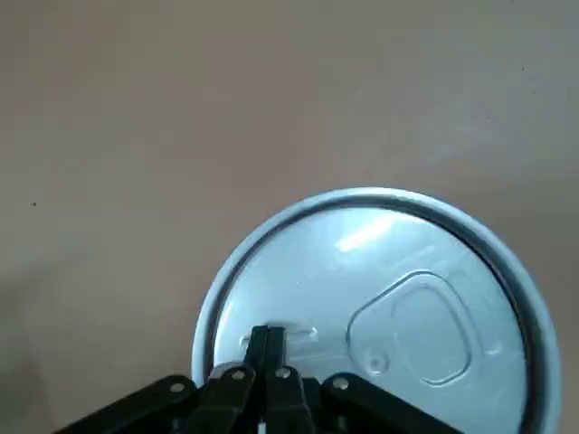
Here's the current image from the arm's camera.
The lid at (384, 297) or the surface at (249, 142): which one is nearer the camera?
The lid at (384, 297)

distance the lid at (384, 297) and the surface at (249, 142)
27.0 centimeters

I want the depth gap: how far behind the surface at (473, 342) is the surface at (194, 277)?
21.4 centimeters

